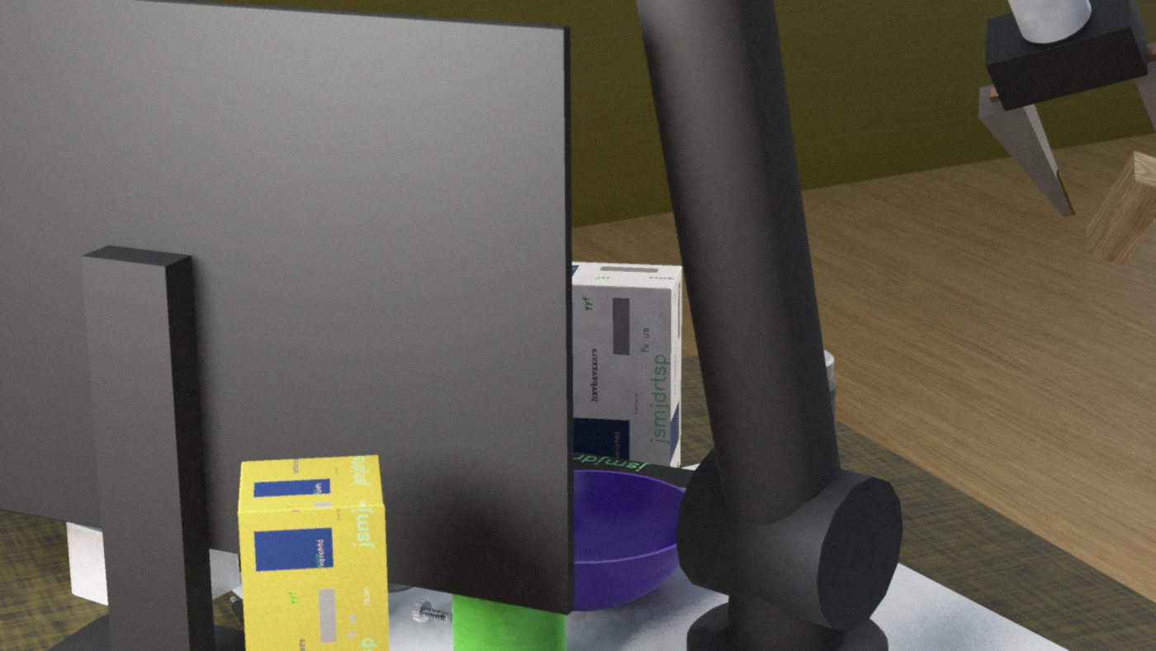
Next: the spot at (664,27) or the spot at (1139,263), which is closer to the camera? the spot at (664,27)
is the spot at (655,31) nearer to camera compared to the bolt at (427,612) yes
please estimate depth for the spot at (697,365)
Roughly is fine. 190 cm
